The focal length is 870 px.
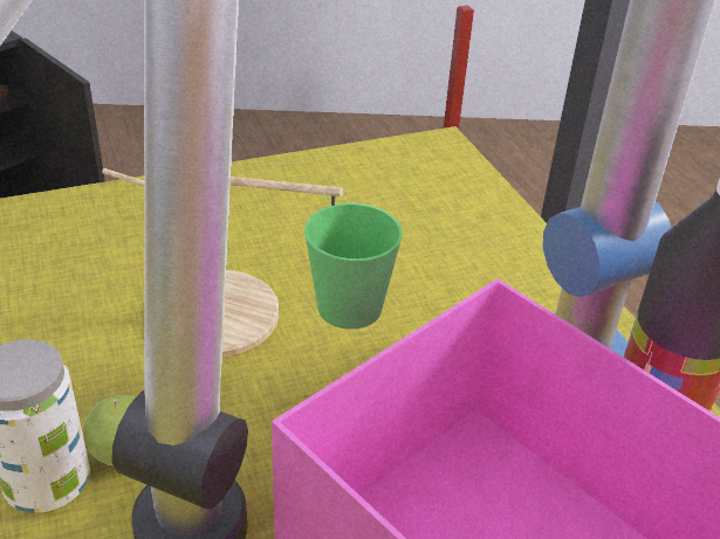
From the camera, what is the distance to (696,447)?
69.0 cm

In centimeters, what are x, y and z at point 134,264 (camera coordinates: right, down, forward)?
(-27.4, -0.6, 105.0)

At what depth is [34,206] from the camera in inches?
44.72

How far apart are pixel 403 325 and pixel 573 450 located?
25.6cm

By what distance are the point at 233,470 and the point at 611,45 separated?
4.738ft

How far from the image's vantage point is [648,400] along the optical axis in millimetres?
708

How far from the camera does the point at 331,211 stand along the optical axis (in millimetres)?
829

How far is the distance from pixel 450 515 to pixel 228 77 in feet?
1.484

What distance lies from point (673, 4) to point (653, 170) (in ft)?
0.495

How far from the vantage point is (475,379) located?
85.1 cm

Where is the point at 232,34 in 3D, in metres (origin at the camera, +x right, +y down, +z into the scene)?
(-0.078, -0.144, 0.524)

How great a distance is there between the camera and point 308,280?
104.1 cm

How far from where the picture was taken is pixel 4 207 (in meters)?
1.131

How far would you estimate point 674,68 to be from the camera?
2.272 ft

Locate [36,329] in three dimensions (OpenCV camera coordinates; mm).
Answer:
(-356, 66, 954)

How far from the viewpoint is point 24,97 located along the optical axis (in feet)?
6.704

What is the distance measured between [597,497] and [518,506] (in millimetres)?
75
